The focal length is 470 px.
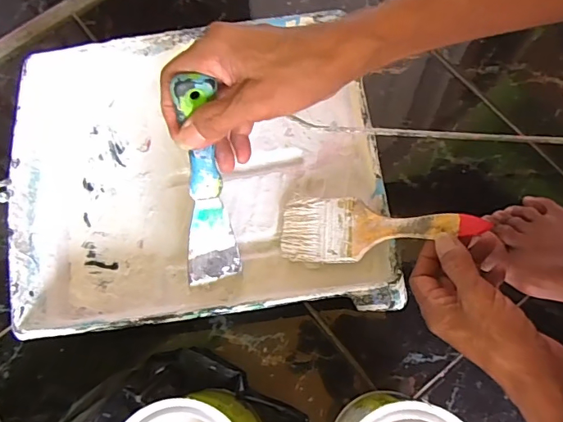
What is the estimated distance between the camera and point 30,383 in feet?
1.486

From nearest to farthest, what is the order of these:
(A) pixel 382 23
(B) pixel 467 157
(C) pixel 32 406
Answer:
(A) pixel 382 23, (C) pixel 32 406, (B) pixel 467 157

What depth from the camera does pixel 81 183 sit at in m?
0.512

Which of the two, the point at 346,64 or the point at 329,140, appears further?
the point at 329,140

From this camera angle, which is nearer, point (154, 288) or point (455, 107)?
point (154, 288)

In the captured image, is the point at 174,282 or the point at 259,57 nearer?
the point at 259,57

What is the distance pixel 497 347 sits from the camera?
0.997 ft

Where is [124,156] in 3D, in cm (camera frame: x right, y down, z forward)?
(-17.4, -6.0, 51.7)

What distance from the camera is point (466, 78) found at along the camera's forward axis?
1.731 feet

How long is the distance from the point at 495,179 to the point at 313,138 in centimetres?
20.0

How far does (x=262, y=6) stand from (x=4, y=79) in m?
0.326

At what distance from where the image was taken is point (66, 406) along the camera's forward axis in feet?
1.441

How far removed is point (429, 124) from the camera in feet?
1.688

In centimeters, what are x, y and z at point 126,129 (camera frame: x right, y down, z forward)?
(-17.3, -9.1, 52.3)

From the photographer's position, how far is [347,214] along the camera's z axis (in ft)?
1.372

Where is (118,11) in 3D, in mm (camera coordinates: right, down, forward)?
(-201, -247, 580)

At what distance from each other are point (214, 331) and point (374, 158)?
23.0 centimetres

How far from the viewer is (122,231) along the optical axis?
19.27 inches

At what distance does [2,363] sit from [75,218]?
0.159m

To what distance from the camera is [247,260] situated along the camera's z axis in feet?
1.461

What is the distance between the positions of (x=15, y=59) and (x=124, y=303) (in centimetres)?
34.2

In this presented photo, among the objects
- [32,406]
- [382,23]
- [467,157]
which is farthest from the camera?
[467,157]

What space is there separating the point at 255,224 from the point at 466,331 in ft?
0.709
